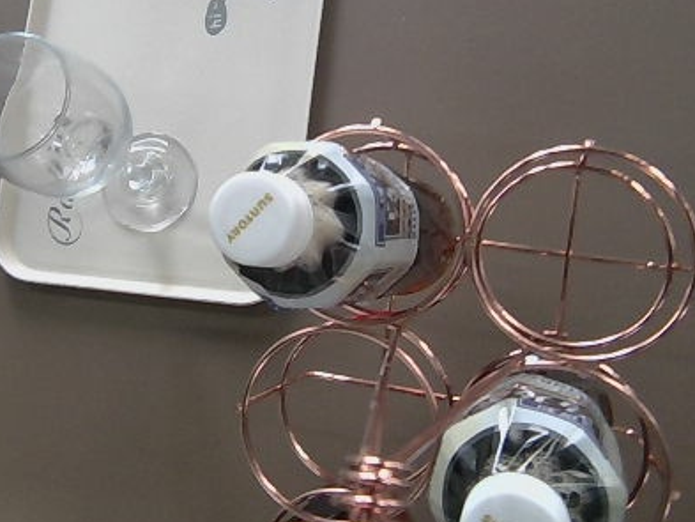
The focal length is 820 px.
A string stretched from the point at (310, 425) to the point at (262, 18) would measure 28 centimetres.
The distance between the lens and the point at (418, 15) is 57 centimetres.
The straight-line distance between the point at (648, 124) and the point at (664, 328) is 13 centimetres.
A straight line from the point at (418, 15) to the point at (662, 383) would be 28 centimetres long.
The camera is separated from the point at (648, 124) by 54 centimetres.
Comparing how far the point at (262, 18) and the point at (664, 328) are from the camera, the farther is the point at (262, 18).
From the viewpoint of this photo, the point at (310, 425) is 54 centimetres away.
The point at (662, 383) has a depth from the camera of 52 centimetres.
